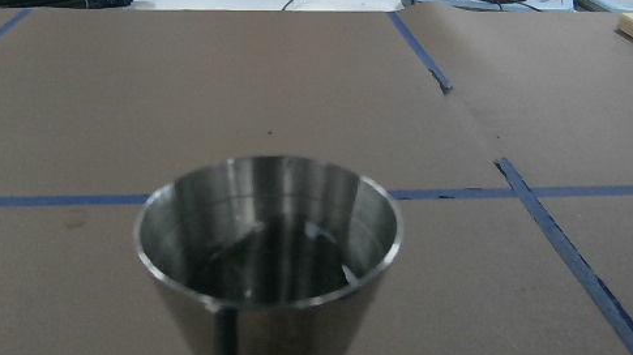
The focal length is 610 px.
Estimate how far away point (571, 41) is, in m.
0.614
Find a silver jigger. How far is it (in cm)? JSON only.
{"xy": [266, 251], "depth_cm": 13.3}
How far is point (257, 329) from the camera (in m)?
0.097
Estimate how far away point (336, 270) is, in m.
0.129
